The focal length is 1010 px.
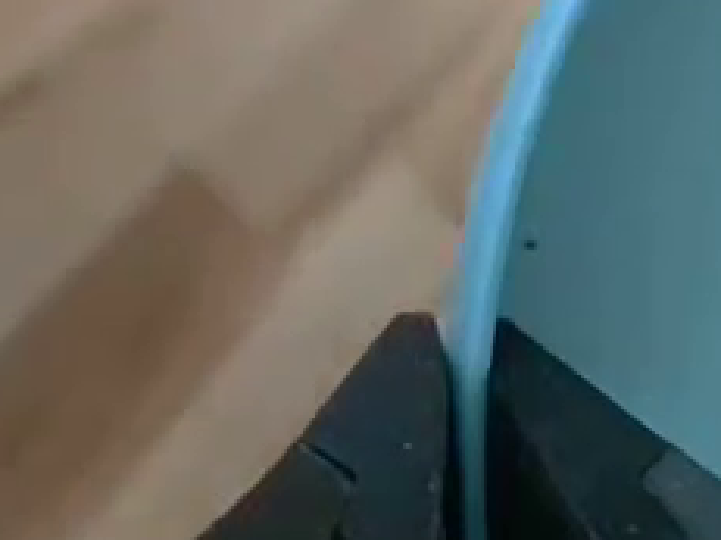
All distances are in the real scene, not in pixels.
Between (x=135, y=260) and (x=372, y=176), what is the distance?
8.0cm

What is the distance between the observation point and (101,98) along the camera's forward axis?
0.872 ft

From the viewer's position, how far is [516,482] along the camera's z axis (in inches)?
3.19

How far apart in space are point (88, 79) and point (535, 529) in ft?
0.712

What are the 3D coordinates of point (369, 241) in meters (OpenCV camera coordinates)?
(0.003, -0.009, 0.299)

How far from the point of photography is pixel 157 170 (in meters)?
0.269

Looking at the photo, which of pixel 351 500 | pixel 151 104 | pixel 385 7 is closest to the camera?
pixel 351 500

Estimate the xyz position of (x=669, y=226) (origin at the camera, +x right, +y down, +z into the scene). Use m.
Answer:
(0.037, -0.005, 0.120)

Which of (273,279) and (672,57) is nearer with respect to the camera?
(672,57)

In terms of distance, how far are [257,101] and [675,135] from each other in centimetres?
18.8

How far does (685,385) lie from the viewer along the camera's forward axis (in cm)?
12.4

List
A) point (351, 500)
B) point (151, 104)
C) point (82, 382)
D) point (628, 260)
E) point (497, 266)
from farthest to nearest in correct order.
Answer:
point (151, 104), point (82, 382), point (628, 260), point (497, 266), point (351, 500)

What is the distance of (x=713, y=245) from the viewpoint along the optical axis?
0.123 m

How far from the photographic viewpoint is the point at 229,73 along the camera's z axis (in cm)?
28.7

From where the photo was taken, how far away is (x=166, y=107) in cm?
27.5

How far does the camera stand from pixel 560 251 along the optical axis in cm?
11.2

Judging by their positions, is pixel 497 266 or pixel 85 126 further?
pixel 85 126

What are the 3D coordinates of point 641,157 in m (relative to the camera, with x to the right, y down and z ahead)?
(0.032, -0.013, 0.116)

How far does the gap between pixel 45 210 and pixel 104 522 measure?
0.252ft

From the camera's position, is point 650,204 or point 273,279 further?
point 273,279

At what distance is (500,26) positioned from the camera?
347 mm
